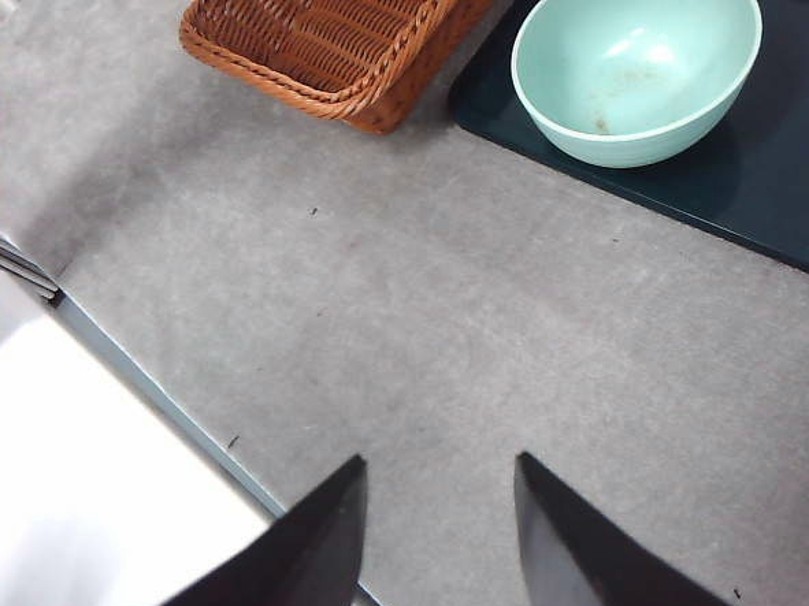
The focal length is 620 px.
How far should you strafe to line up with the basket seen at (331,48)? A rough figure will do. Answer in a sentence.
The lateral shift required before the jaws line up with the basket is 78 mm left.
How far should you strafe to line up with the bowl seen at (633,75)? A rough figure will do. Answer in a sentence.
The lateral shift required before the jaws line up with the bowl is 115 mm right.
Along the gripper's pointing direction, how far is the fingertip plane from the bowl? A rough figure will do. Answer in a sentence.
Projected onto the approach axis, the distance from the fingertips to the bowl comes to 292 mm.
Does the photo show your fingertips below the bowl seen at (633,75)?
Yes.
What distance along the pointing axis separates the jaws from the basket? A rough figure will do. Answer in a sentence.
Projected onto the approach axis, the distance from the fingertips to the basket comes to 395 mm.
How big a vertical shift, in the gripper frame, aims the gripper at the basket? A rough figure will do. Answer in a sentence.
The up/down offset of the basket from the tool axis, in the end effector's frame, is 98 mm up.
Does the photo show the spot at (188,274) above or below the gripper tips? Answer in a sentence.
The spot at (188,274) appears above the gripper tips in the photo.
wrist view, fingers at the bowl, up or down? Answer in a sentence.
To be aimed dead at the bowl, I should move in my camera view up.
